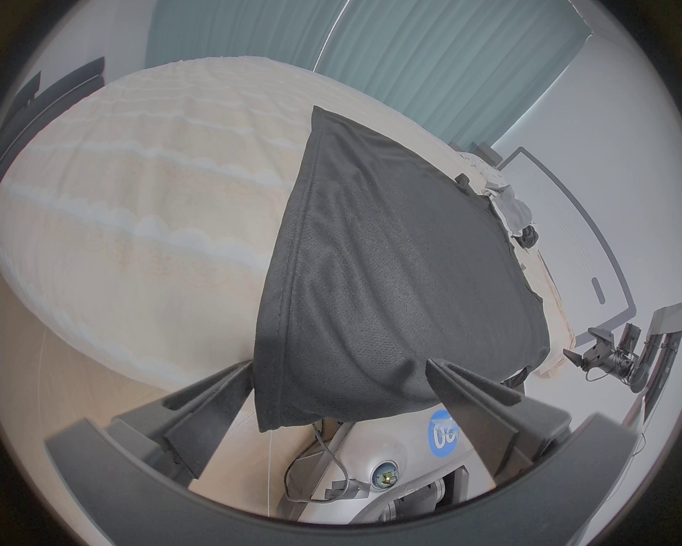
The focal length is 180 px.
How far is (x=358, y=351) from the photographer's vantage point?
10.4 cm

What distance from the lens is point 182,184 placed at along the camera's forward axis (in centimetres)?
10.0

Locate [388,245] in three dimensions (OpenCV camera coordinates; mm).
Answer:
(44, -25, 163)

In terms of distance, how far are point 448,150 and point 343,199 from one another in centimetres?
120.1

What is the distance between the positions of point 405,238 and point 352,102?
0.59 meters

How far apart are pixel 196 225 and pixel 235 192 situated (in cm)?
4.0

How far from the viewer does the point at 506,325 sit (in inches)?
8.31

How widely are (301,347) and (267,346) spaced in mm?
18

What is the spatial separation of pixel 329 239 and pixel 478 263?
0.798 ft

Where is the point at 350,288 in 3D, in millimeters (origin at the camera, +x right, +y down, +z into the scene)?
(7, 10, 122)

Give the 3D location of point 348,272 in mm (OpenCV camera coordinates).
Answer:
(6, -1, 127)

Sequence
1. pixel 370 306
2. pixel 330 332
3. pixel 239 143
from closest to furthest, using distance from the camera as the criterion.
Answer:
pixel 330 332 → pixel 370 306 → pixel 239 143

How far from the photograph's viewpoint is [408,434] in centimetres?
23.6

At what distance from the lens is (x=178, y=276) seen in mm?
78

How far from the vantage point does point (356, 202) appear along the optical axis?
0.17m

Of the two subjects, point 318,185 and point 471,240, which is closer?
point 318,185

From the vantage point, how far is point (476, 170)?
100.9 centimetres

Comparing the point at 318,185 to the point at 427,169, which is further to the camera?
the point at 427,169

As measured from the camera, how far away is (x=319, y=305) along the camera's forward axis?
0.351ft

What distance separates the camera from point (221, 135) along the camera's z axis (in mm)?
141

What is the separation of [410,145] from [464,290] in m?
0.45

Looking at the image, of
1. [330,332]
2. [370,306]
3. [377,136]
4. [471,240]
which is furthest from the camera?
[377,136]
